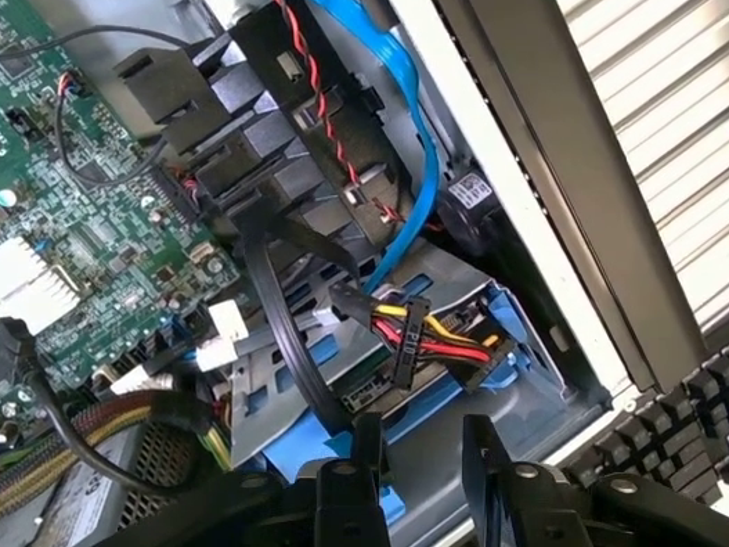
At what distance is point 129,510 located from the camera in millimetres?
229

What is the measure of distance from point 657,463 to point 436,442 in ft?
0.820

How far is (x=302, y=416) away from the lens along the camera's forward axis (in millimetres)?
192

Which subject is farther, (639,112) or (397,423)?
(639,112)

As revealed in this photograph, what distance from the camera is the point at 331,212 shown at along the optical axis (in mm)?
230

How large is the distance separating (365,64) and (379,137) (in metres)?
0.029

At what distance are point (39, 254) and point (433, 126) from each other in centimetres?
21.3

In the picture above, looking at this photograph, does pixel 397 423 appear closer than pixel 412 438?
Yes

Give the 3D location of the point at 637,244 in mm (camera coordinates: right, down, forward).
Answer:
(94, -10, 184)

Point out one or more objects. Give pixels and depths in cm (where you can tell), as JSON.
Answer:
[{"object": "disk", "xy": [371, 393], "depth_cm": 19.6}, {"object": "blue flat cable", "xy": [400, 65]}, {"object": "keyboard", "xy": [728, 405], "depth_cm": 40.2}]

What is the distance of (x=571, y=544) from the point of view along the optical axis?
0.079m

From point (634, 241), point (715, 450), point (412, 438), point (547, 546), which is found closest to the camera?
point (547, 546)

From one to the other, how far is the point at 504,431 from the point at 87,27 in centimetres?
27.8

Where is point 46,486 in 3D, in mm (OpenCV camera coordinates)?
(-134, 90, 230)

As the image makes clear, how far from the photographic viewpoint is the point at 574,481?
15.23 inches

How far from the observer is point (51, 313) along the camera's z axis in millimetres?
282

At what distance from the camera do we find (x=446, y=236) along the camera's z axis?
0.257 meters

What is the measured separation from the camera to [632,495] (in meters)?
0.097
